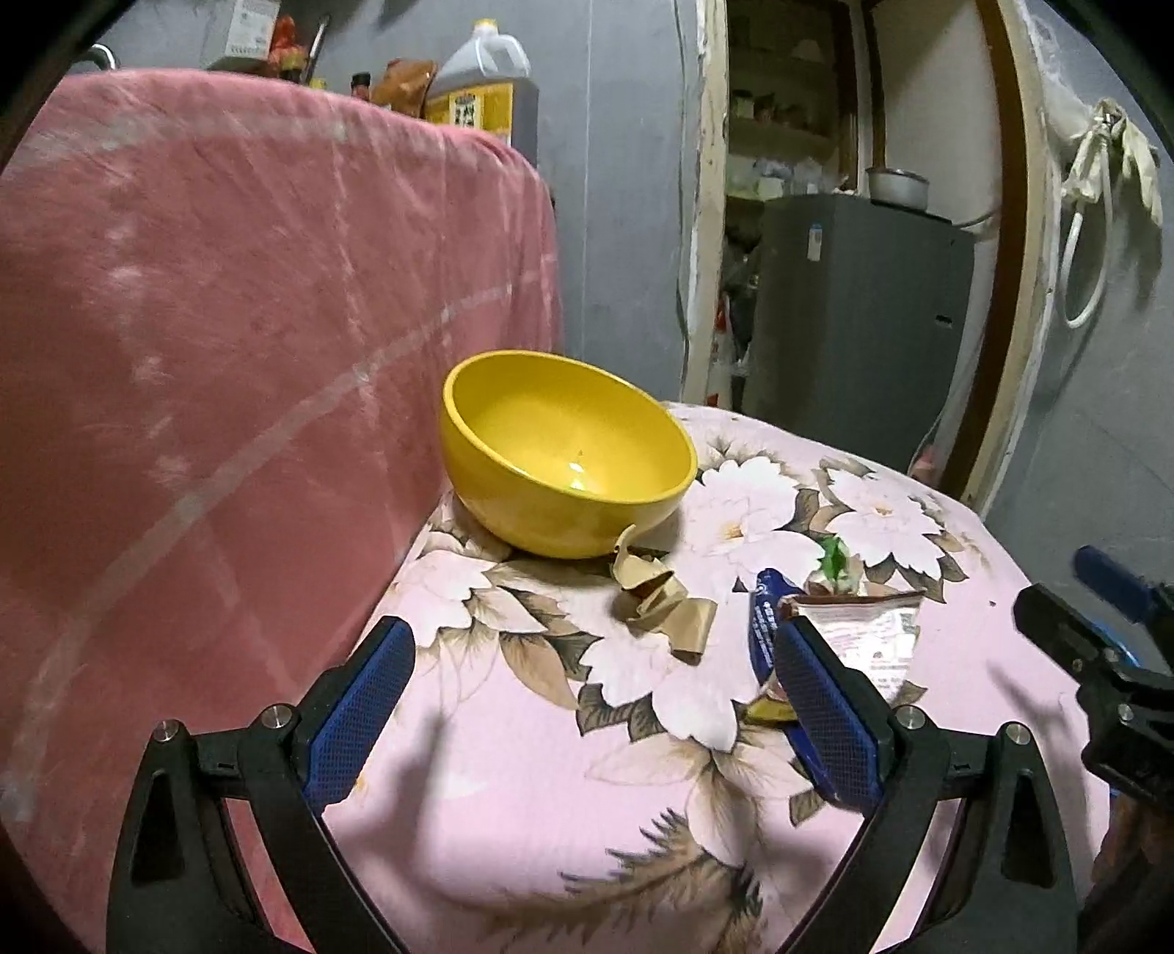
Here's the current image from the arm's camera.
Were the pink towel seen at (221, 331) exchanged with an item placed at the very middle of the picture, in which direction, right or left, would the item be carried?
left

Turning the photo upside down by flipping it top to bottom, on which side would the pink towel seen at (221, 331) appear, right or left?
left

